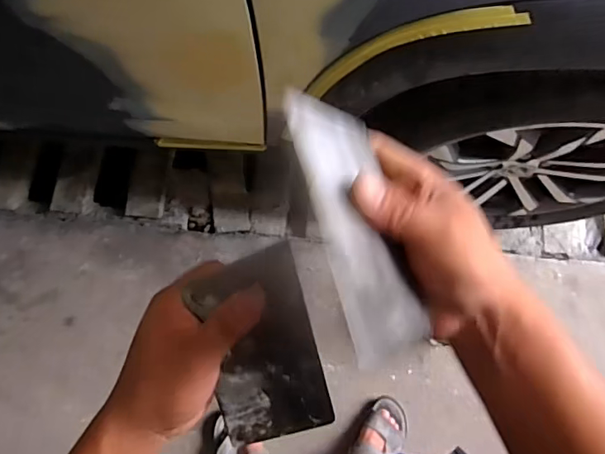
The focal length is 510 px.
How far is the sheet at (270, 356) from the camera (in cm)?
33.3
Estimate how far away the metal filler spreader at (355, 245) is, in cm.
27.2
